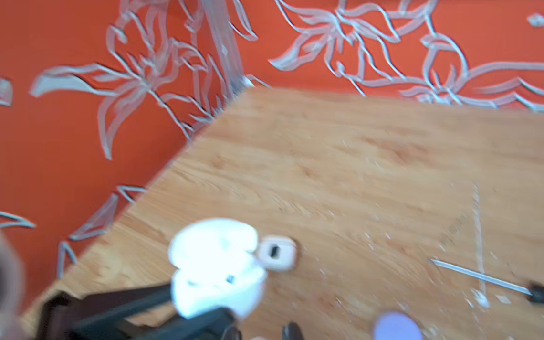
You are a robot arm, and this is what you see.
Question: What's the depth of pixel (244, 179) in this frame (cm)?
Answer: 59.5 centimetres, roughly.

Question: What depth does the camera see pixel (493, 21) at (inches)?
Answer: Pixel (493, 21) sits about 21.1 inches away.

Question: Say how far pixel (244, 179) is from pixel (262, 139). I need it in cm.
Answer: About 11.4 centimetres, straight-line.

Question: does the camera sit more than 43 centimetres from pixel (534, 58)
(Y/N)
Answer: Y

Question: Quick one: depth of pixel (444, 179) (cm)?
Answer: The depth is 49.8 centimetres.

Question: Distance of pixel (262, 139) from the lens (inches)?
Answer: About 26.5 inches.

